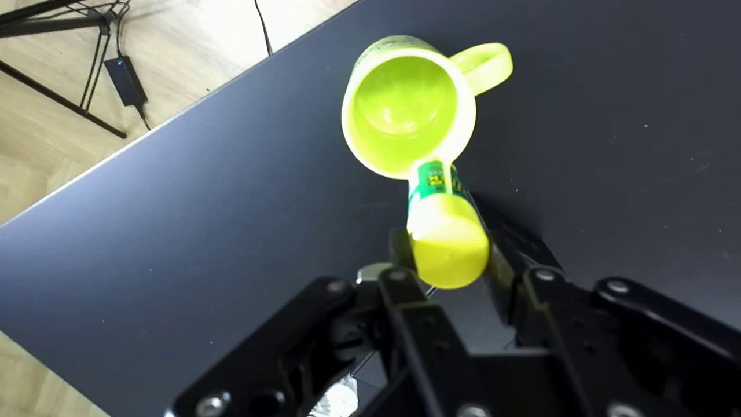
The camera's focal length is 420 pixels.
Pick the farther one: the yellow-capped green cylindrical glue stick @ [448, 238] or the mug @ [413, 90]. The mug
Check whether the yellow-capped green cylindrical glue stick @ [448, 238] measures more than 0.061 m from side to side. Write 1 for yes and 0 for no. 0
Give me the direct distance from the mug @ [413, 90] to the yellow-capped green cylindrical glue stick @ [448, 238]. 21.3 cm
